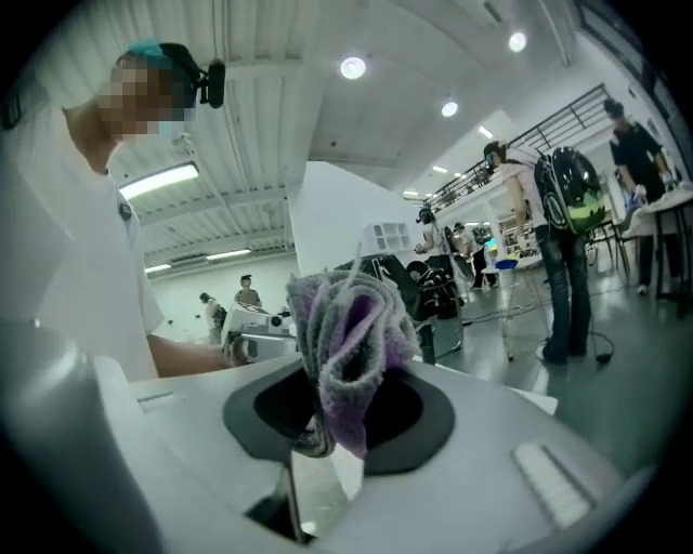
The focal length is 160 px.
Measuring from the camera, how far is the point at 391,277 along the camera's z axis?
5.906ft

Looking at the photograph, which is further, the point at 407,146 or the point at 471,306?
the point at 407,146

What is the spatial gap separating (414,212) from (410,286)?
11.246 ft

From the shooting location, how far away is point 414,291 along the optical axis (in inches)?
52.29

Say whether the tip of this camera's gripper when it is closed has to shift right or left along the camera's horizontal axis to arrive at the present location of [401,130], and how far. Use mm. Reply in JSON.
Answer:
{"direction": "right", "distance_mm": 2222}

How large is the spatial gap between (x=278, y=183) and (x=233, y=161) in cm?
83.5

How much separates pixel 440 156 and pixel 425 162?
2.538ft

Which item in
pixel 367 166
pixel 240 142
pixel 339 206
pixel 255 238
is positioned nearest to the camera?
pixel 240 142

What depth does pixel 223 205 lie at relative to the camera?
215.2 centimetres

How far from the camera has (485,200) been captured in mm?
4222

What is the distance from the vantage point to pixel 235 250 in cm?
415.7

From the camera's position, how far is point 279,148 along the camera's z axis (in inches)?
67.87

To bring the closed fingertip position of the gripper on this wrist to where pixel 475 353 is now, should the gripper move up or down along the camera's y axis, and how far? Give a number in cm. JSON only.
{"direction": "down", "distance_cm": 64.2}

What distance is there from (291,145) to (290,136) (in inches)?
3.80

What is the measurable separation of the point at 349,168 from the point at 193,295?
8.033 meters

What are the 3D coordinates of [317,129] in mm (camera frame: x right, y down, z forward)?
(-820, -4795, 4430)

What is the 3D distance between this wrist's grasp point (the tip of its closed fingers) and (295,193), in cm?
247.3

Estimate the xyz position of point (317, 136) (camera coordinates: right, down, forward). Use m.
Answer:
(-0.863, -4.780, 4.781)

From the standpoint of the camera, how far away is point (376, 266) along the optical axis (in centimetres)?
179.8

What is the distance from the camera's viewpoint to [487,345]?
1119mm

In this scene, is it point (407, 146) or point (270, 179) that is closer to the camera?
point (270, 179)

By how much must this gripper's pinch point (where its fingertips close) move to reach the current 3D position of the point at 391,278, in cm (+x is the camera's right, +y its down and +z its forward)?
(55.9, 1.4, 170.0)

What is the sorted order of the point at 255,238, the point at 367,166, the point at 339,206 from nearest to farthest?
the point at 339,206 → the point at 255,238 → the point at 367,166

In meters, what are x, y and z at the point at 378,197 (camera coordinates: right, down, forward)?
(0.877, -1.836, 3.753)

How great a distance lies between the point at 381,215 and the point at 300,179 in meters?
2.162

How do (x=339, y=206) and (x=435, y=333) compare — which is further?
(x=339, y=206)

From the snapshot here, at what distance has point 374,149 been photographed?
5888mm
